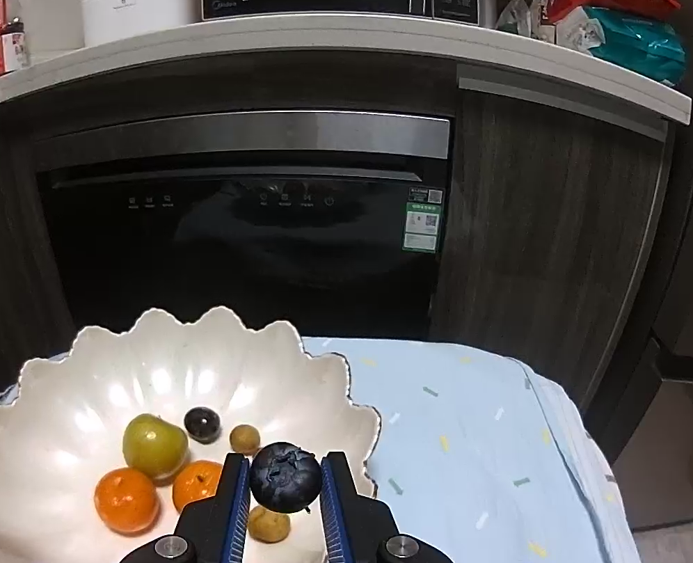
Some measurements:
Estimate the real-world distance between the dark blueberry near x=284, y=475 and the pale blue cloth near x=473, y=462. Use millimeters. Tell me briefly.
Somewhere around 250 millimetres.
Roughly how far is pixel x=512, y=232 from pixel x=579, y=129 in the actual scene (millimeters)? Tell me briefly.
Roughly 171 millimetres in a straight line.
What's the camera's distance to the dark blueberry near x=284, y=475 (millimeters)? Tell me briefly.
I'd estimate 104 millimetres.
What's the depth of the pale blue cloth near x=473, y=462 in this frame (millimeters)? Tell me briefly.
Its depth is about 306 millimetres.
